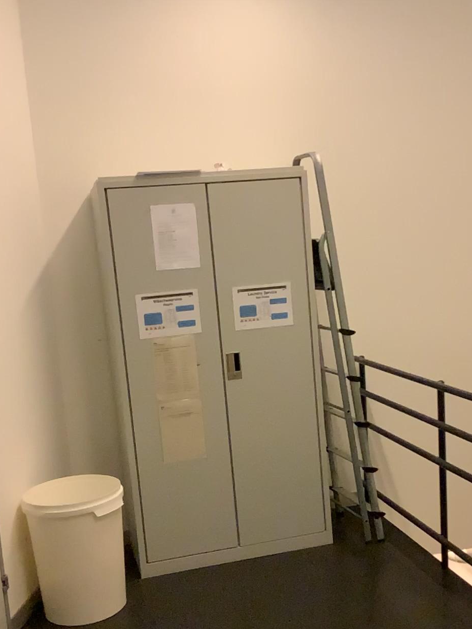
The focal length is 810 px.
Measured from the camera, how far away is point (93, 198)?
397 centimetres

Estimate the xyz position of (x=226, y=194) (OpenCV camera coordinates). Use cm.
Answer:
(-4, -56, 386)

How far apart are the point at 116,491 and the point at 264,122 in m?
2.10

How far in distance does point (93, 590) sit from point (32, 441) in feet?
2.55

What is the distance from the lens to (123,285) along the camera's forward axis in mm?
3780

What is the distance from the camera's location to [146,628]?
3331 millimetres

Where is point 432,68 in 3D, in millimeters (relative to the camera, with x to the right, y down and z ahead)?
(1100, -1372, 4599)

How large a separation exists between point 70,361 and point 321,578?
167cm

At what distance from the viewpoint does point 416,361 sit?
4.75 meters

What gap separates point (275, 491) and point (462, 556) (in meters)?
0.98

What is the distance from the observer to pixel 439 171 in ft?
15.3

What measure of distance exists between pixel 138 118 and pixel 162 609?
243 cm

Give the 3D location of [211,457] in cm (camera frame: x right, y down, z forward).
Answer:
(-12, 70, 393)

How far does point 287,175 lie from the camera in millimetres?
3908

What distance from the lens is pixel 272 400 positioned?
398cm

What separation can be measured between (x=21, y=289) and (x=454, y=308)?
2477mm

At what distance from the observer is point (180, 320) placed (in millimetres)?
3830

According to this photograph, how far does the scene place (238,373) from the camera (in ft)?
12.9
